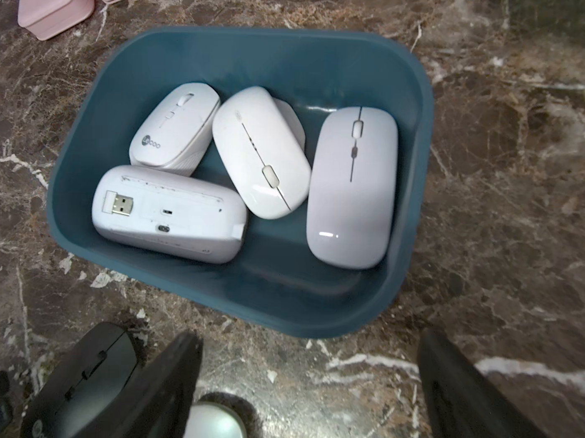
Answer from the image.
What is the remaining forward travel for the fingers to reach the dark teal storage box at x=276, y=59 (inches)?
6.4 in
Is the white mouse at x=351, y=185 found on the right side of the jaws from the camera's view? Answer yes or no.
yes
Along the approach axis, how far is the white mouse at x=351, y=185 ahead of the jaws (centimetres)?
10.5 cm
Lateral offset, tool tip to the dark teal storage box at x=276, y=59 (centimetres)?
2.3 cm left
